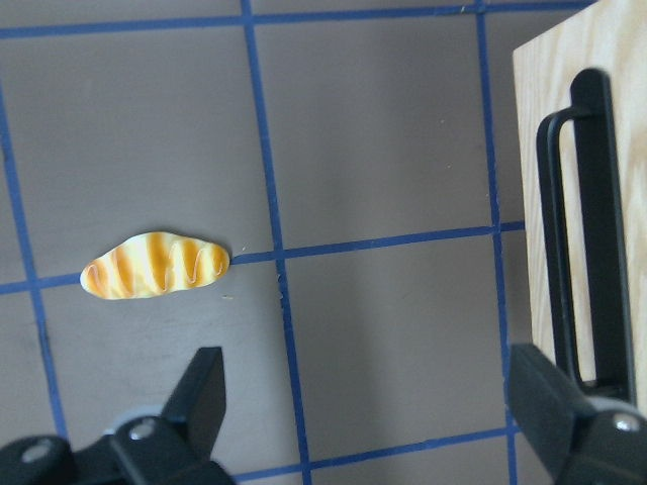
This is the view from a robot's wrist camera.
### What's the range from the camera to point (320, 404)? Give it in mm.
508 mm.

### Has point (606, 132) got more than 400 mm of space between it and the camera? Answer yes or no.
No.

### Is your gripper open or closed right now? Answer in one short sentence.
My gripper is open.

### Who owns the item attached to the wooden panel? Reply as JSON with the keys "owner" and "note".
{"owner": null, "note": "I can't tell who owns it from a photo."}

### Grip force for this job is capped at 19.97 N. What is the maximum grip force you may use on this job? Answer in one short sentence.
The maximum grip force is 19.97 N.

### How far does point (10, 376) lie from the point of view of this shot? Give it in mm.
It's 457 mm away.

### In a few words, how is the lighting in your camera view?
Bright enough and fairly even

### Checking: how far is the handle located at (596, 221) from my camera right now? Give it in mm.
I'd estimate 310 mm.

